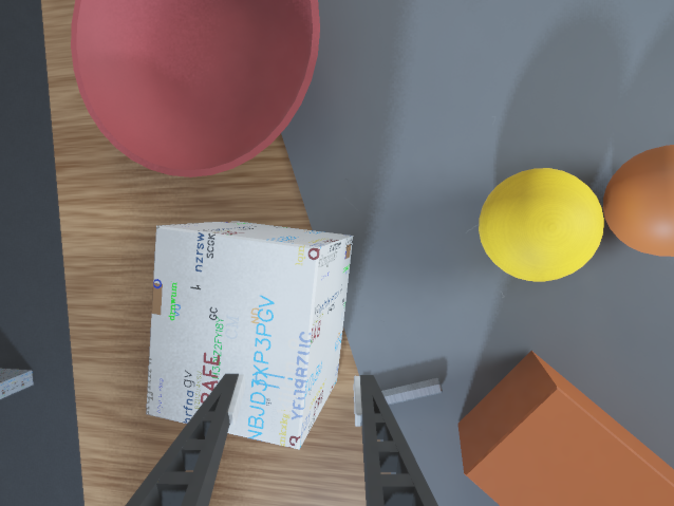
* **estimated depth of the hex key @ (412, 391):** 19.8cm.
* **farther of the bowl @ (193, 76) and the ball @ (541, 224):** The bowl.
* **farther of the block @ (557, 447) and the surface at (189, 154):** The surface at (189, 154).
* **camera proximity the surface at (238, 204) vs the box @ (247, 322):** The box @ (247, 322).
* **est. distance the surface at (126, 90) to the block @ (557, 447):** 23.8cm.
* **estimated depth of the surface at (493, 265):** 19.1cm.
